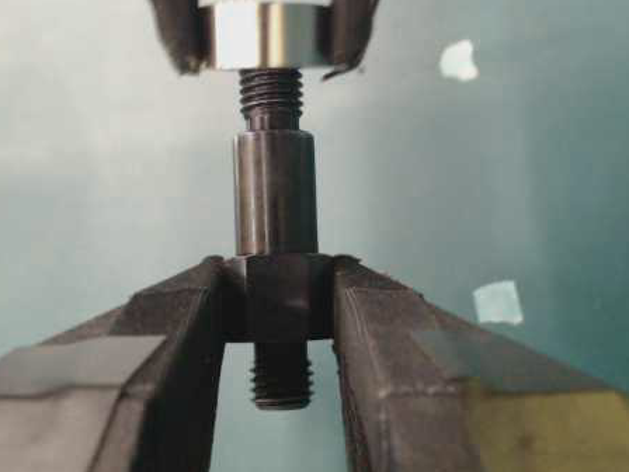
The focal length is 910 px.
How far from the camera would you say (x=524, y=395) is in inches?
3.54

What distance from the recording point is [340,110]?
27.8 centimetres

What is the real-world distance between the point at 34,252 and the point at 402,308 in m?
0.19

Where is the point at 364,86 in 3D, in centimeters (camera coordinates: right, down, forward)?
(1.5, -4.6, 27.9)

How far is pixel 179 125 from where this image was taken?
29.3 centimetres

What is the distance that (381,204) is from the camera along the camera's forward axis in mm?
264

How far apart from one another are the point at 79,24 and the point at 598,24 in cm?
17.5

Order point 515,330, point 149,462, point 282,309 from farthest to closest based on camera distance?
point 515,330, point 282,309, point 149,462

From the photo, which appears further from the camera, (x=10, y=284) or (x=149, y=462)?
(x=10, y=284)

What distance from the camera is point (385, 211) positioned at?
263mm

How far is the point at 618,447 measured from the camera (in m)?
0.08

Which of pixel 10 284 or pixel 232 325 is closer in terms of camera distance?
pixel 232 325

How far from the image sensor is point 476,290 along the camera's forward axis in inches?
9.80

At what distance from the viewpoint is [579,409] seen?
86 millimetres

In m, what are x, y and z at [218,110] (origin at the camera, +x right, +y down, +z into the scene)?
(-0.031, -0.040, 0.293)

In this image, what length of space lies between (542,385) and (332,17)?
7.0cm

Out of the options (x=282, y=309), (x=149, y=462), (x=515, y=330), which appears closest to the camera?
(x=149, y=462)

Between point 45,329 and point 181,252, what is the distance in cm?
4.7

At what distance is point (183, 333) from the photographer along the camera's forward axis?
0.362ft

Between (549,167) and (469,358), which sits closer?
(469,358)

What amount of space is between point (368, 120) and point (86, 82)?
10.1 cm

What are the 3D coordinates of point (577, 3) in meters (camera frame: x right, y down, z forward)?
(0.078, -0.069, 0.275)

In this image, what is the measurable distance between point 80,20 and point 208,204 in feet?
0.31
